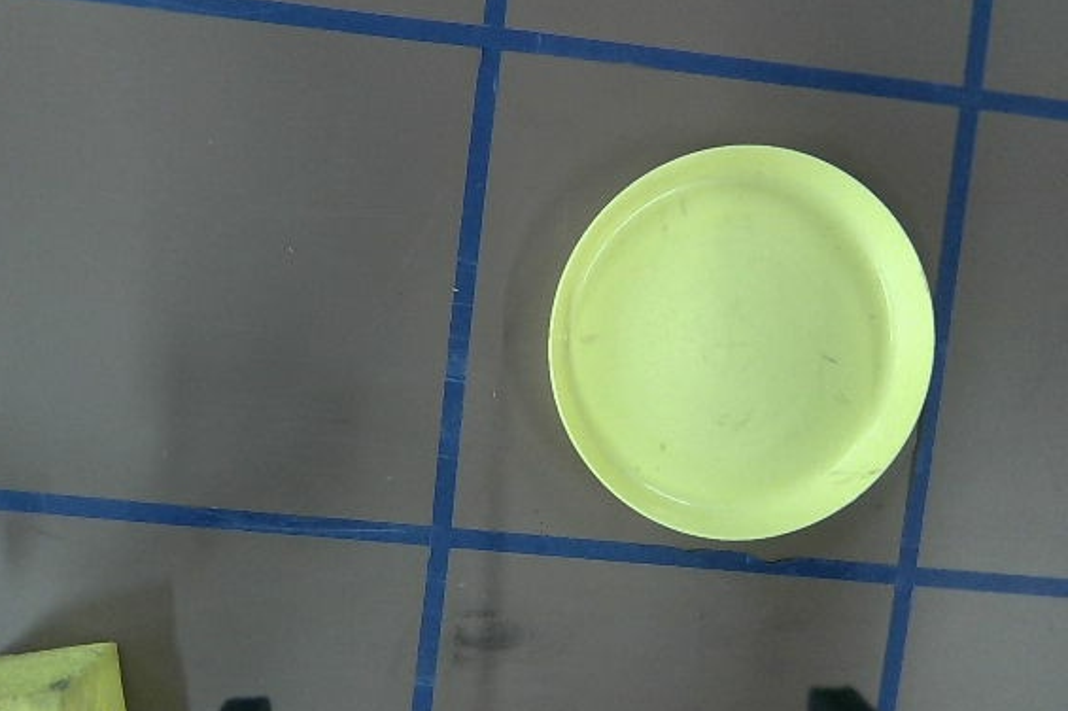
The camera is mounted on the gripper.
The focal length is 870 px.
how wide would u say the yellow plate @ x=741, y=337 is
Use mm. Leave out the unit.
183
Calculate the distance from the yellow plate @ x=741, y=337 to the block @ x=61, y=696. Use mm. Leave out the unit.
341
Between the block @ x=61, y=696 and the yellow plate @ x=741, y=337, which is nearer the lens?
block
